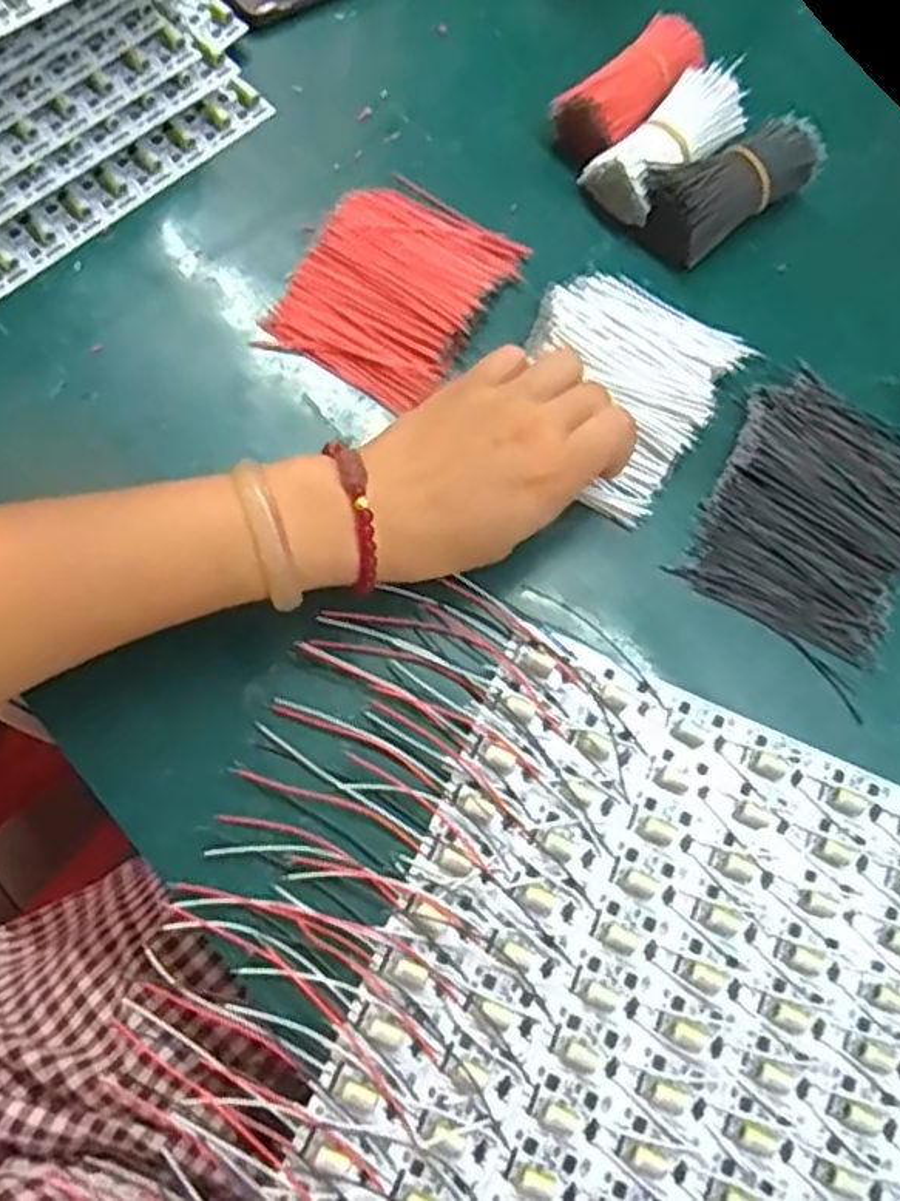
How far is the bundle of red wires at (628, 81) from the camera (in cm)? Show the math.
Edge pixels: (556, 147), (698, 32)
Real size ≈ 9.8 cm
Apparent size = sqrt((698 - 556)^2 + (147 - 32)^2) = 183 px
Focal length ≈ 930 px
Distance = focal length * real size / apparent size = 930 * 9.8 / 183 = 49.8 cm
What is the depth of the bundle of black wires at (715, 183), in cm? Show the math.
Edge pixels: (640, 245), (812, 123)
Real size ≈ 10.8 cm
Apparent size = sqrt((812 - 640)^2 + (245 - 123)^2) = 211 px
Distance = focal length * real size / apparent size = 930 * 10.8 / 211 = 47.6 cm
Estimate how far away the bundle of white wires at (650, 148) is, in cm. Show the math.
Edge pixels: (592, 200), (739, 62)
Real size ≈ 10.5 cm
Apparent size = sqrt((739 - 592)^2 + (200 - 62)^2) = 202 px
Distance = focal length * real size / apparent size = 930 * 10.5 / 202 = 48.3 cm
